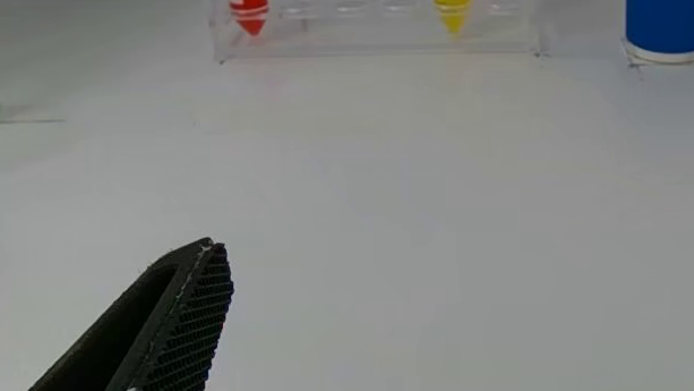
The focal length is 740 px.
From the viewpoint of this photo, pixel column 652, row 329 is 29 cm away.
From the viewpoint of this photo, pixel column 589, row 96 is 47 cm away.
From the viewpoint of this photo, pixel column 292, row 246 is 37 cm away.
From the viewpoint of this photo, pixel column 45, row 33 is 65 cm away.
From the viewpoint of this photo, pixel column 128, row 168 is 45 cm away.
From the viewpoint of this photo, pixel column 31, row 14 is 69 cm away.
